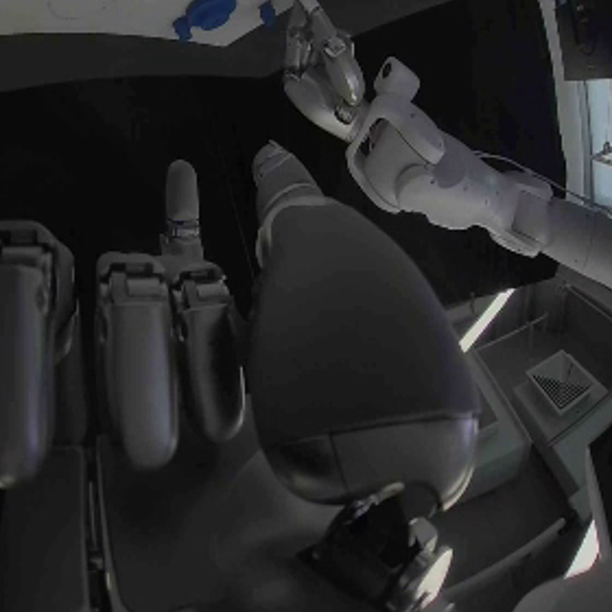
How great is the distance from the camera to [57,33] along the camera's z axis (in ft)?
0.50

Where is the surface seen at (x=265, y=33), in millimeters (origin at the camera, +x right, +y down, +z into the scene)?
(-57, -376, 414)

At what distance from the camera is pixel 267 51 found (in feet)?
1.68

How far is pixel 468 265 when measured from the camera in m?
1.31

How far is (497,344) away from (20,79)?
288.6 cm

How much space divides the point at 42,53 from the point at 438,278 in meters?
1.47

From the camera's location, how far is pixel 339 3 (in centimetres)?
38.9

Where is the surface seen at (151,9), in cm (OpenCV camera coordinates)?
(-14.8, -23.5, 20.0)

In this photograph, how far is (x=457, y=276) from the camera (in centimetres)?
133.6

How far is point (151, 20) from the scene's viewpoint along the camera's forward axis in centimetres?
21.9

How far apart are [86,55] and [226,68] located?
13.96 inches

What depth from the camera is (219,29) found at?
0.32 metres

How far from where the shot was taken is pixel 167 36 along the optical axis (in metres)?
0.27

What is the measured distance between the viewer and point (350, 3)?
1.317ft

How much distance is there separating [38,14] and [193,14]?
16.7 centimetres

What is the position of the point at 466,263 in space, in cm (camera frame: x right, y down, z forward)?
(76.1, -12.8, 130.2)
